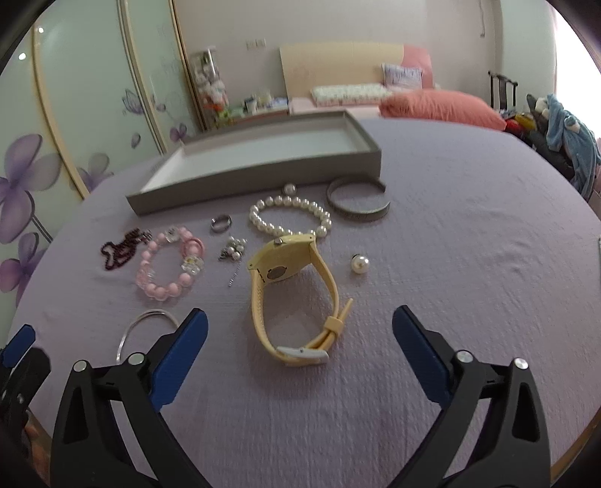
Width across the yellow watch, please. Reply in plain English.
I'd say 5.3 centimetres.
